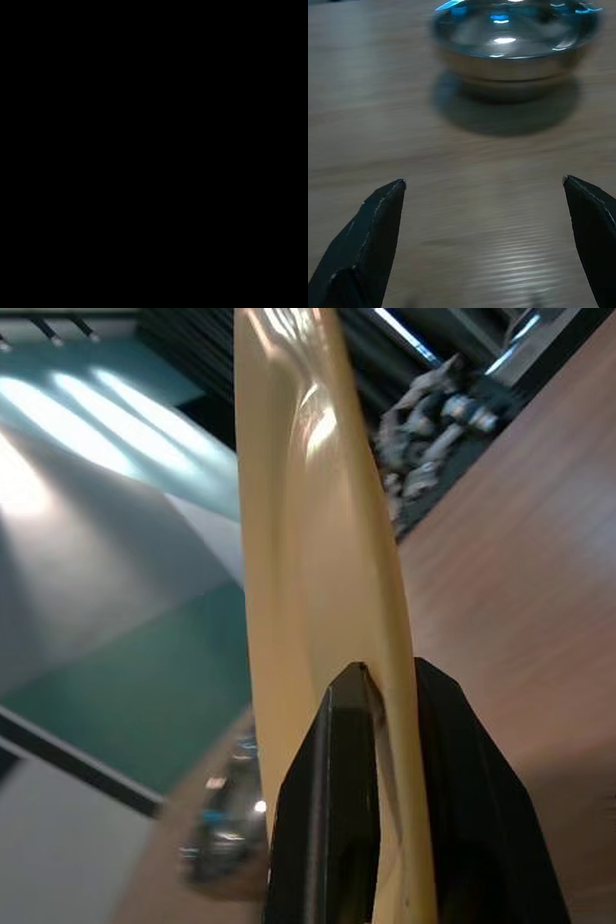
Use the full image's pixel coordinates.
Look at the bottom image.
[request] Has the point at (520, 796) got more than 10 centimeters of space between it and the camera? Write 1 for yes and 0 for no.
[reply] 0
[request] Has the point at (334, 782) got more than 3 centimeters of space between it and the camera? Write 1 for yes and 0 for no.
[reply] 1
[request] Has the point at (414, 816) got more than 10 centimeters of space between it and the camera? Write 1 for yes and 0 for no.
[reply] 0
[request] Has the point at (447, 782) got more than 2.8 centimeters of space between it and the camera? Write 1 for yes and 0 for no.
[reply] 1
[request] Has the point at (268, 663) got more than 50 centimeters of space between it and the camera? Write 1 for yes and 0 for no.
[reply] 0
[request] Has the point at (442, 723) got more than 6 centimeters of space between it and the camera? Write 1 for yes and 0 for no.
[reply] 1
